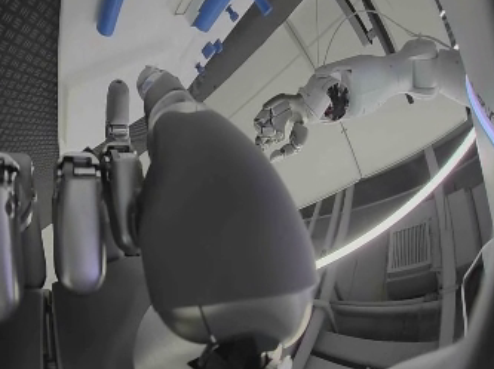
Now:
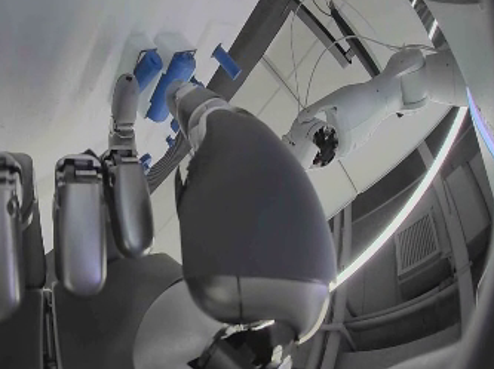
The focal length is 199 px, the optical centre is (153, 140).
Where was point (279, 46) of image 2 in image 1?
[303, 14]
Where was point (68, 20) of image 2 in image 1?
out of view
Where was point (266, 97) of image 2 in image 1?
[287, 59]
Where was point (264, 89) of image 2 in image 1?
[287, 52]
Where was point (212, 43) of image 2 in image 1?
out of view
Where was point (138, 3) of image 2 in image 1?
out of view
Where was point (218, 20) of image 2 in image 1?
out of view
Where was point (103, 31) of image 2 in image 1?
out of view
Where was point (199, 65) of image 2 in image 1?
out of view
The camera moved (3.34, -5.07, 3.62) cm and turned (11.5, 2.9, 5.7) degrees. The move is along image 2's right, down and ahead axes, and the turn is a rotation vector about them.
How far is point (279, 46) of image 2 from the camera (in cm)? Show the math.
Same point in image 1: (303, 14)
Lens distortion: too large to triangulate
Estimated depth ~ 127.2 cm
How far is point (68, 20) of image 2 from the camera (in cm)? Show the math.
Same point in image 1: out of view, so can't triangulate
Estimated depth ~ 8.5 cm
